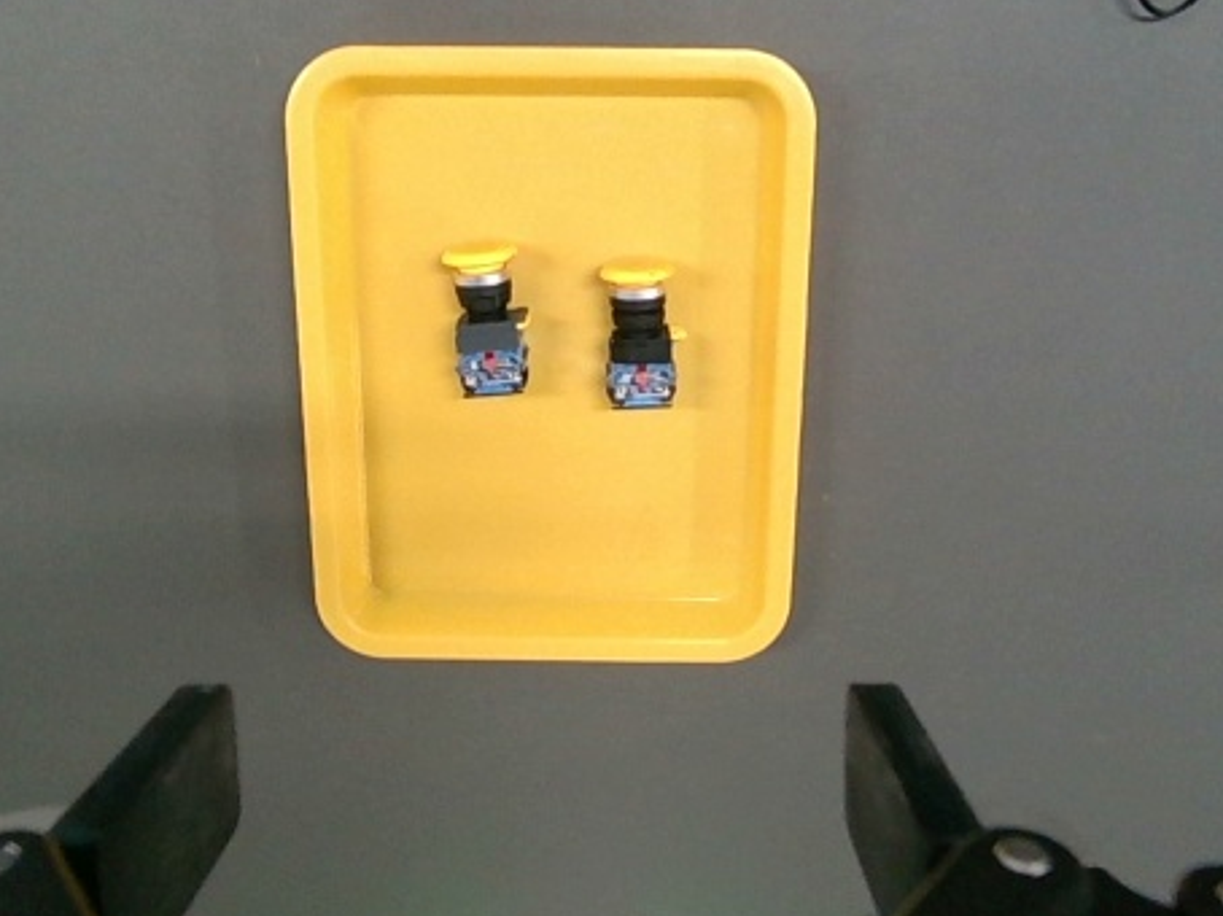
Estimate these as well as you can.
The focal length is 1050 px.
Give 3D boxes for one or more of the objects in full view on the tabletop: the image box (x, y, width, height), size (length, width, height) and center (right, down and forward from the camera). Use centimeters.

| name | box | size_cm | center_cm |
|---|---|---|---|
| yellow plastic tray | [288, 46, 526, 614] | [33.1, 26.4, 3.2] | [-3.2, -4.8, 56.0] |

